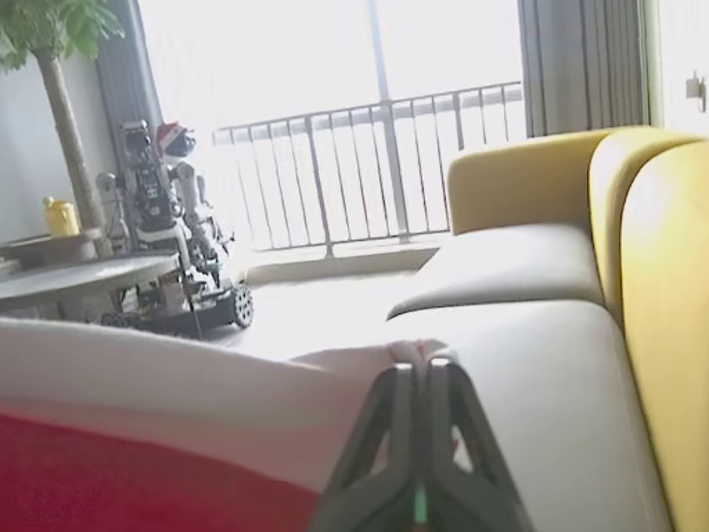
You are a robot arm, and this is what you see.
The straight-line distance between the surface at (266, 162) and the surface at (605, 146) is 225 centimeters.
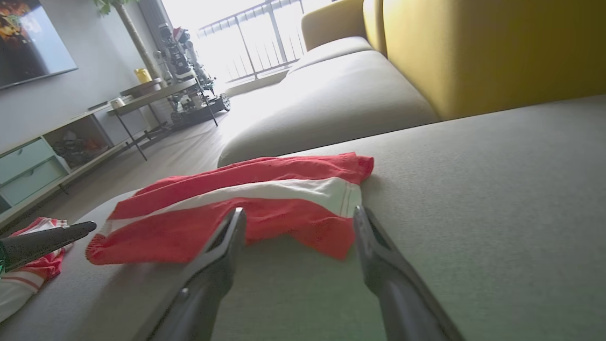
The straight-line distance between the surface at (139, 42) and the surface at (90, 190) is 190 centimeters.
